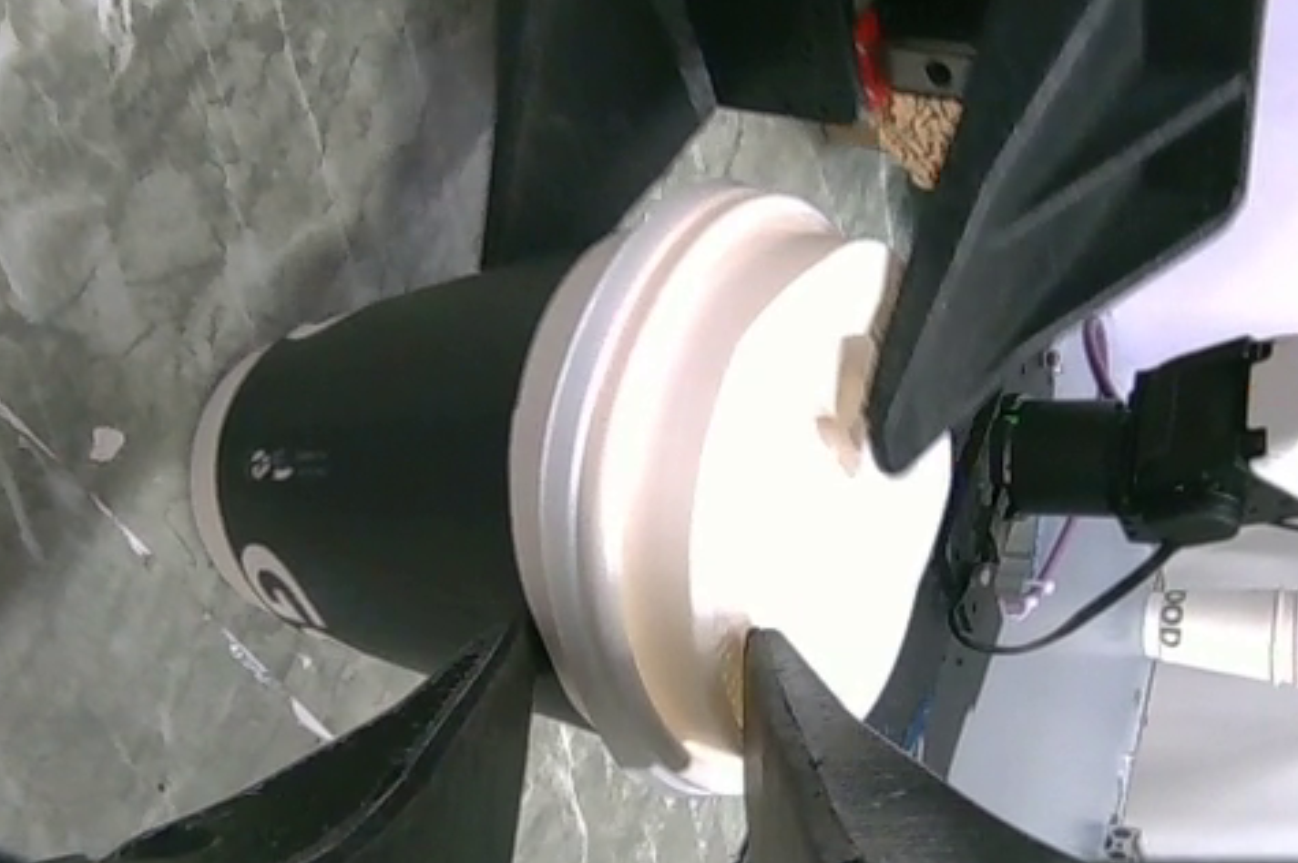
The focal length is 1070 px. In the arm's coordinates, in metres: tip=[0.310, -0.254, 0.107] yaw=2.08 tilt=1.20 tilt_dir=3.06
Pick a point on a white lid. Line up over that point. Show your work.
White lid: at (706, 501)
Going straight down, the gripper lands at: (373, 624)
Error right in the image ≈ -0.007 m, ignoring height (the point only appears right of the landing spot because of the viewpoint)
Error up in the image ≈ 0.020 m
Image right, in the arm's axes = (cos(yaw), sin(yaw)) = (cos(2.08), sin(2.08)) = (-0.487, 0.873)
Image up, in the arm's axes = (-sin(yaw), cos(yaw)) = (-0.873, -0.487)
Move = error right * image right + error up * image up = -0.007 * (-0.487, 0.873) + 0.020 * (-0.873, -0.487) = (-0.014, -0.016) m
Goal = tip + move = (0.310, -0.254) + (-0.014, -0.016) = (0.296, -0.270) m
Distance to move = sqrt((-0.014)^2 + (-0.016)^2) = 0.021 m
Lined up before moving (within 0.02 m)? 0.021 >= 0.02, so no
